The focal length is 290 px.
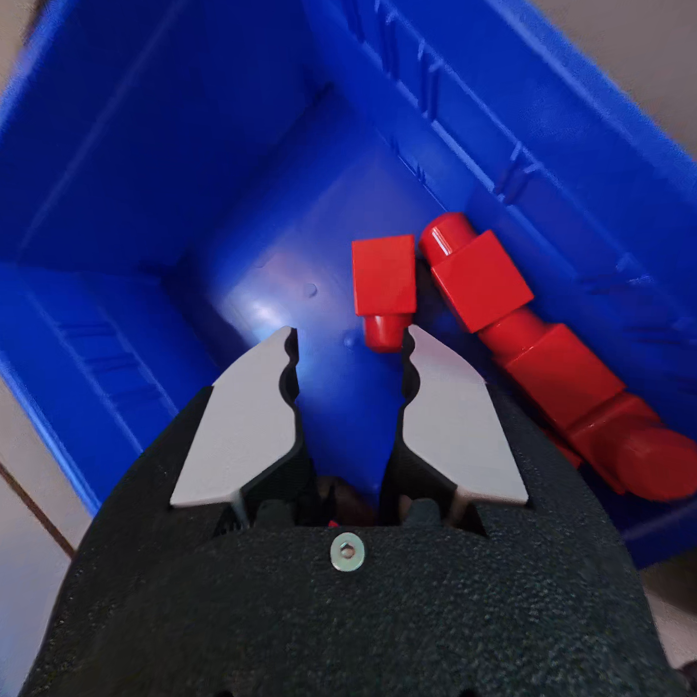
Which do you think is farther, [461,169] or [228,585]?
[461,169]

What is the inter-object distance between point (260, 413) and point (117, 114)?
6.11 inches

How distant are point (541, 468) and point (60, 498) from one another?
39.2 centimetres

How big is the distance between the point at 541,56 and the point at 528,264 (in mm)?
77

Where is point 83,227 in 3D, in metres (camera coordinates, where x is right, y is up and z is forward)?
(-0.146, 0.066, 0.161)

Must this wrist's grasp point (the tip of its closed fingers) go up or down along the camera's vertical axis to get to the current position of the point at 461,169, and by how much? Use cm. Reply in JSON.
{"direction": "up", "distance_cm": 6.9}

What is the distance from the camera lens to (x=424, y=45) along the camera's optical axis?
9.6 centimetres

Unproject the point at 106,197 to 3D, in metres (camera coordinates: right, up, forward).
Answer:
(-0.129, 0.080, 0.156)

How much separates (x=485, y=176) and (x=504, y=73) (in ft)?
0.129

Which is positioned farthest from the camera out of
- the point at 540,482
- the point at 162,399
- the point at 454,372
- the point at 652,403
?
the point at 162,399

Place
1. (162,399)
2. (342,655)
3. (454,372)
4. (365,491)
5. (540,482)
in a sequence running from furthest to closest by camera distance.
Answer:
(365,491) → (162,399) → (454,372) → (540,482) → (342,655)

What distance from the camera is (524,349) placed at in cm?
13.6

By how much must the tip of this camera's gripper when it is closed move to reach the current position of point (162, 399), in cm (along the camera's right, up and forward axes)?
(-10.6, -3.8, 2.2)

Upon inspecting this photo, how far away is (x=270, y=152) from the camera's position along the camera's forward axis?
0.193 m

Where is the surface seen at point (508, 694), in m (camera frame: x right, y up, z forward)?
(0.020, -0.043, 0.036)

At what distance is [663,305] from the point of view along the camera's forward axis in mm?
87

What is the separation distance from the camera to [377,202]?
17.8 centimetres

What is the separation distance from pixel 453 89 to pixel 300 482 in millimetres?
134

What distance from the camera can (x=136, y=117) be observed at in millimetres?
137

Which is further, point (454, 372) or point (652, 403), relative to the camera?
point (652, 403)

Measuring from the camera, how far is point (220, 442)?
0.243 feet

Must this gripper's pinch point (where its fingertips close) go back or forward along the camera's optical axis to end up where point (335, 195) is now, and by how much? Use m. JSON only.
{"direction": "forward", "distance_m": 0.041}

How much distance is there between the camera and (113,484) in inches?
4.92

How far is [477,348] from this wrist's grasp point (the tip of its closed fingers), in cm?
8.0

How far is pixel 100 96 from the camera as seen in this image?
12.4cm

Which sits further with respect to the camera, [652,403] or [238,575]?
[652,403]

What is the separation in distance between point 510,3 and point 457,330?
12.8cm
